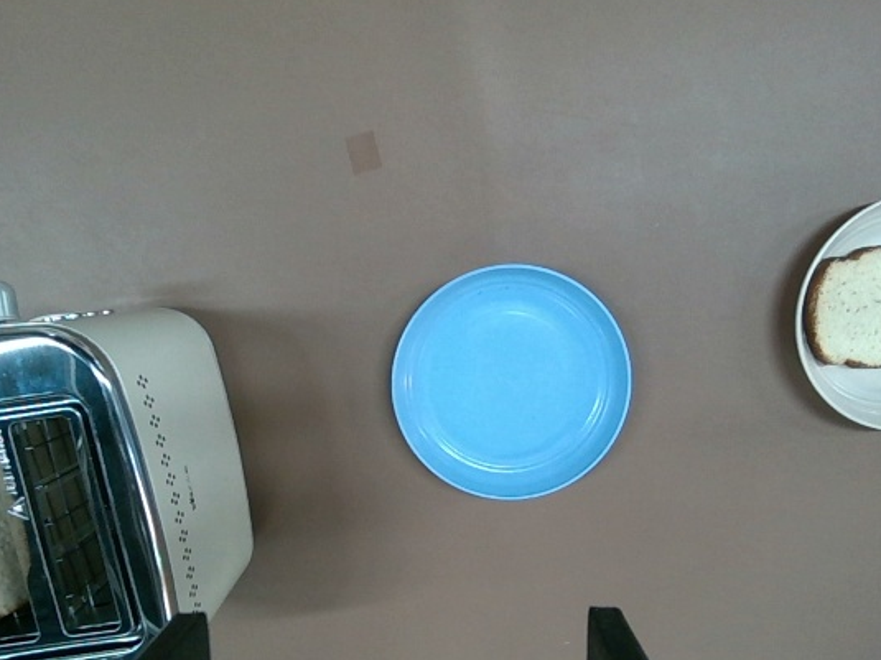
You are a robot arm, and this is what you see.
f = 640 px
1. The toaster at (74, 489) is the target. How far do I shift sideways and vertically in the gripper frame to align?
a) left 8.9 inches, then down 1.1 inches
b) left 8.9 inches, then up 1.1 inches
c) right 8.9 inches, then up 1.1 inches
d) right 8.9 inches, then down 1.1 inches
a
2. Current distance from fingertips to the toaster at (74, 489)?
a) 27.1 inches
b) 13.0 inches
b
